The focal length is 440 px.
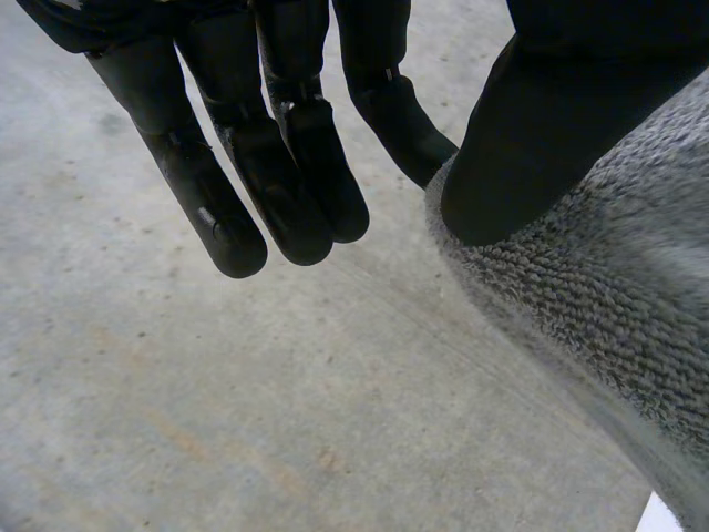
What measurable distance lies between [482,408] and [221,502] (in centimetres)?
38.8

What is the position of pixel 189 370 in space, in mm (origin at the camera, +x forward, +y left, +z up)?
(630, 241, -147)

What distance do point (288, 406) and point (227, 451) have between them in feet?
0.33

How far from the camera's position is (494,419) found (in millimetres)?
635

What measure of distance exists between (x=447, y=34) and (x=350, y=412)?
2.452ft

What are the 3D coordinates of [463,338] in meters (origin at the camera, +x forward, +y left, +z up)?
(0.671, -0.167, -0.106)

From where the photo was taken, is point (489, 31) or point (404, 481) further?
point (489, 31)

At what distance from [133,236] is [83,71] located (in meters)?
0.35

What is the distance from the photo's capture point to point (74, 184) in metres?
0.71

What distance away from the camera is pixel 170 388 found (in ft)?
2.04

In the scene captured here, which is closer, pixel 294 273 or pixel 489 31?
pixel 294 273

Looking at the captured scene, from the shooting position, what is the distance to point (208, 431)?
1.990 ft

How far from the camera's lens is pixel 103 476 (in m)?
0.58

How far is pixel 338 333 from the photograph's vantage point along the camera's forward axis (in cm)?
66.1

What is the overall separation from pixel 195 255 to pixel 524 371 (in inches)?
21.30

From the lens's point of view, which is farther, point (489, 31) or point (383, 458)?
point (489, 31)

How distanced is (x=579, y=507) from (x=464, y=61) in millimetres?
789

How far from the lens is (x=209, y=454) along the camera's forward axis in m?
0.60

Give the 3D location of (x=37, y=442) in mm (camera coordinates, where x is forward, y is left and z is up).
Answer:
(588, 435, -236)

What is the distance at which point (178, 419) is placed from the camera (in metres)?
0.61

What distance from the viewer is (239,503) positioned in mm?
581
